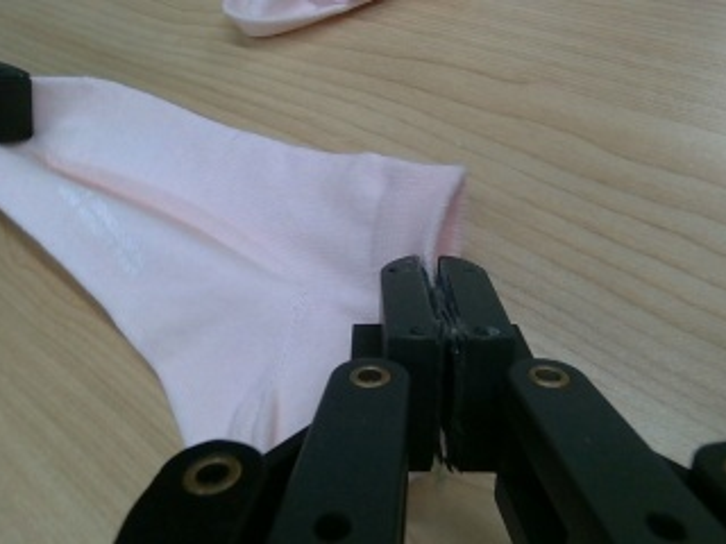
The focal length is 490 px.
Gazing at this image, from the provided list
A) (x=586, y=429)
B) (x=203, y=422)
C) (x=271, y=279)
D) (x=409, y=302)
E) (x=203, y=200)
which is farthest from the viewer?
(x=203, y=200)

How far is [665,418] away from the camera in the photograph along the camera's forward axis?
0.10 meters

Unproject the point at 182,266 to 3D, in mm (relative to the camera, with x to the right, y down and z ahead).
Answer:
(-52, -2, 145)

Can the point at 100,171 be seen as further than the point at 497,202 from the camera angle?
Yes

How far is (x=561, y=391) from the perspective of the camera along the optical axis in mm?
67

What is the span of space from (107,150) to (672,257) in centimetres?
18.6

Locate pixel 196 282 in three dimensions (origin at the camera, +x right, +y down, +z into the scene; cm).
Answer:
(-4.6, 0.3, 13.9)

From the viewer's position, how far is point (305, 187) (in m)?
0.15

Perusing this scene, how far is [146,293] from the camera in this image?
0.14 meters

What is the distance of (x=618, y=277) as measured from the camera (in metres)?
0.12

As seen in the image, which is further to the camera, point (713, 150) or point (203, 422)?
point (713, 150)

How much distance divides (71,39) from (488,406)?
26.3 cm

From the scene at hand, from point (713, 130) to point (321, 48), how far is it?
14.0 cm

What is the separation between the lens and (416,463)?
0.08m

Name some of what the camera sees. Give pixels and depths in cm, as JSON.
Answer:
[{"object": "sock", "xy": [216, 248], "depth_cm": 14.7}]

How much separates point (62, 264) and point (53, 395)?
4.4 centimetres

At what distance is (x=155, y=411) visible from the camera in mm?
128

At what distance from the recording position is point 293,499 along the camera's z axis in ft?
0.17
